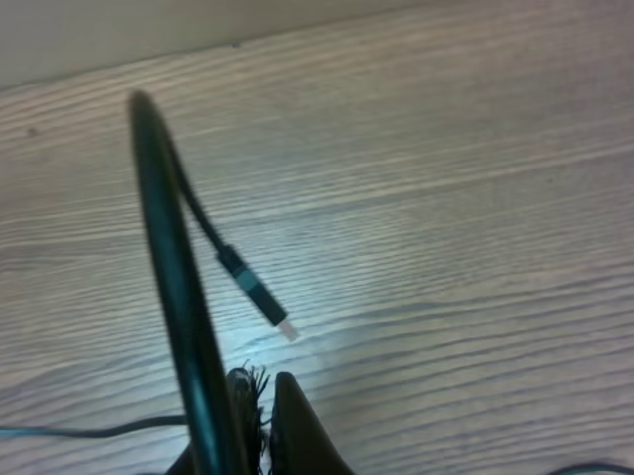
Q: How far into the scene is point (48, 279), counting from the camera (centimeters)?
A: 31.6 centimetres
Q: Point (563, 288) is how far from the camera (centimeters)?
A: 33.0 centimetres
Q: For this image, determine the depth of point (521, 321). [centimeters]
A: 32.2 centimetres
Q: Compute the depth of point (94, 143) in camera coordinates. [centimeters]
A: 34.9 centimetres
Q: What's the depth of point (5, 120) in this frame (centimeters)?
A: 35.2 centimetres
Q: How far into the scene is point (279, 347), counting from the camera (centimeters)?
A: 31.0 centimetres
Q: Give me the range from the camera to point (548, 213). [centimeters]
A: 34.5 centimetres
